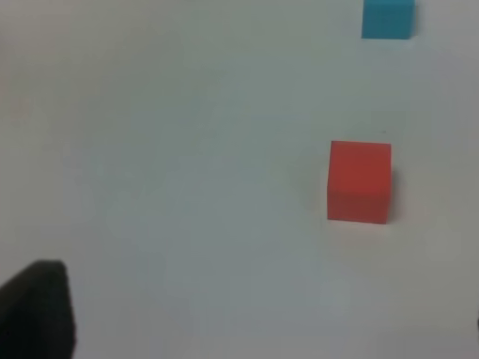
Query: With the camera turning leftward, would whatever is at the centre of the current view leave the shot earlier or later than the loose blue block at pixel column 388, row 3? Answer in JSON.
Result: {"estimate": "later"}
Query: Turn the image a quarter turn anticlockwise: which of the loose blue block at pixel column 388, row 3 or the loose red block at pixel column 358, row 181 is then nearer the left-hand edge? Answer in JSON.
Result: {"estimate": "the loose blue block"}
